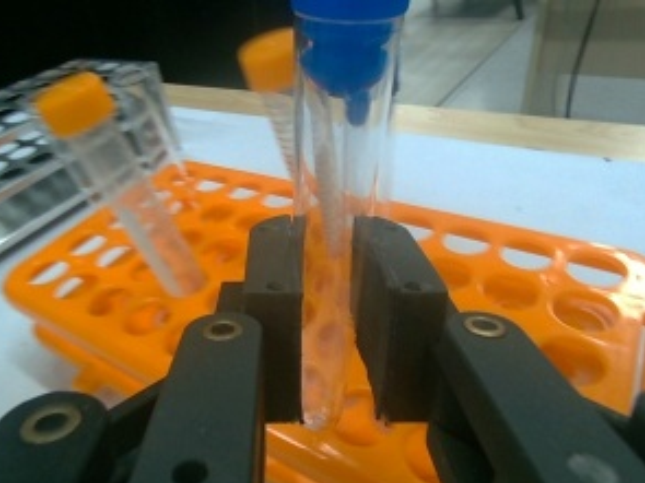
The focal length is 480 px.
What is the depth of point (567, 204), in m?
0.275
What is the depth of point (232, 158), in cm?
38.7
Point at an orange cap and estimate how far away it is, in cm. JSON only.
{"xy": [73, 103], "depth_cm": 13.6}
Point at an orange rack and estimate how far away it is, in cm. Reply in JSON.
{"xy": [578, 289], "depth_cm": 16.0}
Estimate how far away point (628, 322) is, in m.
0.146
